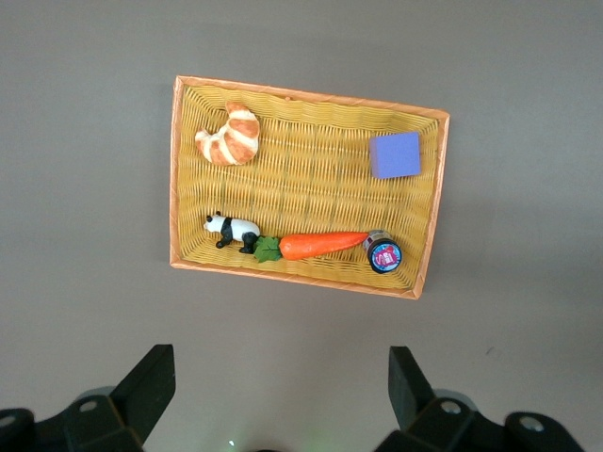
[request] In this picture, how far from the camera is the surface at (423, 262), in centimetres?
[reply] About 55.2 centimetres from the camera.
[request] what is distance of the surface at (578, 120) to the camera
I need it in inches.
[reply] Maybe 22.5 inches.
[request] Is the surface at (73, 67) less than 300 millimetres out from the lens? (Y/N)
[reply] N
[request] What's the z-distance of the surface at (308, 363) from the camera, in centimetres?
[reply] Its depth is about 66.3 centimetres.
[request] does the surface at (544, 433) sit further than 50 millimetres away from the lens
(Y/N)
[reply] Y
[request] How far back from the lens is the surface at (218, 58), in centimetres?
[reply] Somewhere near 56.7 centimetres.
